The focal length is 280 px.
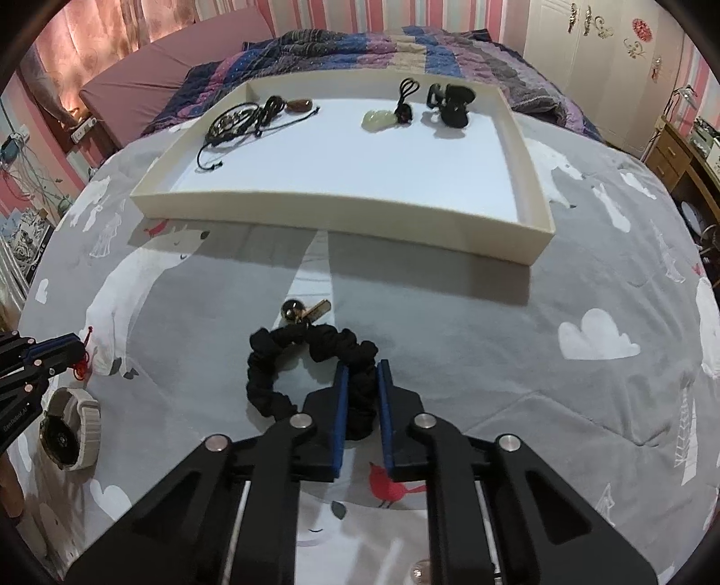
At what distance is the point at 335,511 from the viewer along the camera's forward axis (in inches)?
4.00

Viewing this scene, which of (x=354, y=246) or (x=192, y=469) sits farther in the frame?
(x=354, y=246)

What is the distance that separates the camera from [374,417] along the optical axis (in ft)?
0.38

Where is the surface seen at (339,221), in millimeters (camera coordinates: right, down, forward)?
(-13, -45, 162)

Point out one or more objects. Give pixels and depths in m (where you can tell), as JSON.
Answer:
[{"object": "cream tray", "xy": [315, 212], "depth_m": 0.159}, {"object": "mauve mattress", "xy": [149, 86]}, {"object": "black hair clip", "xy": [455, 106], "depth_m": 0.210}, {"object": "pale green pendant", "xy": [376, 120], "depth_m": 0.225}, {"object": "watch", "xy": [68, 430]}, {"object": "black scrunchie", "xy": [270, 374], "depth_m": 0.132}]

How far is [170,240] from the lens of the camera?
0.19m

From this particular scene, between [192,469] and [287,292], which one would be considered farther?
[287,292]

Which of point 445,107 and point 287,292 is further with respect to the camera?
point 445,107

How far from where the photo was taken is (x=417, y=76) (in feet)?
0.78

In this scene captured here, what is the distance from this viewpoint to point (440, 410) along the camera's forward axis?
12.2 centimetres

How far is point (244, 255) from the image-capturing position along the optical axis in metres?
0.17

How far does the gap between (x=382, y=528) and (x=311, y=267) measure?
0.15 m

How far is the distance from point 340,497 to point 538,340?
0.13 meters

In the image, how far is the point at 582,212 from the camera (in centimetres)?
17.2

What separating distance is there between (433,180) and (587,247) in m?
0.13

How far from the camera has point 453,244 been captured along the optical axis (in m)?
0.15

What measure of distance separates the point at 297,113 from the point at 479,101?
20.8 centimetres

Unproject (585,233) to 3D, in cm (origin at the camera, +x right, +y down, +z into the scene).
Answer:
(17.8, -5.0, 16.2)
